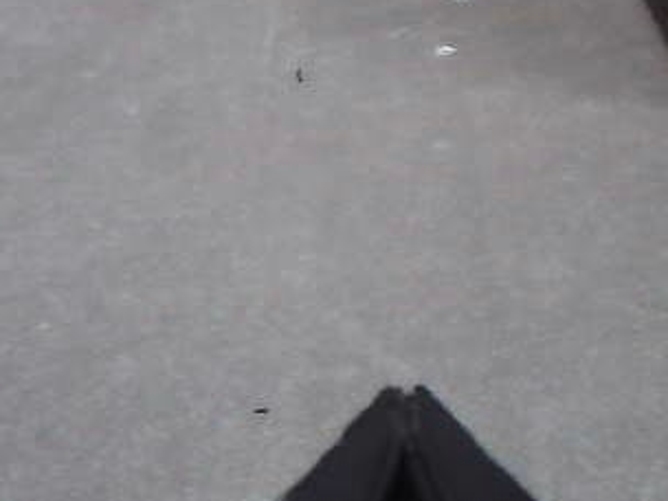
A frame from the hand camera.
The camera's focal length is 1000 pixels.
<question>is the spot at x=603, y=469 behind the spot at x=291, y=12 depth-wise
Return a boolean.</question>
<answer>false</answer>
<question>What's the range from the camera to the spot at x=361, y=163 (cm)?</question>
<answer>43.1 cm</answer>
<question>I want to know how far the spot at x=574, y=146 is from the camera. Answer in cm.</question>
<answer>41.8 cm</answer>
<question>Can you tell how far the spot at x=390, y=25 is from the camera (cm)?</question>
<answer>55.4 cm</answer>
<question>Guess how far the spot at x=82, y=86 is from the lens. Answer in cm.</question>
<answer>53.9 cm</answer>
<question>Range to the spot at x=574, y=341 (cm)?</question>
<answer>31.7 cm</answer>
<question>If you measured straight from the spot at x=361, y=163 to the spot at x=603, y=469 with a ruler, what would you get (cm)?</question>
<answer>19.6 cm</answer>
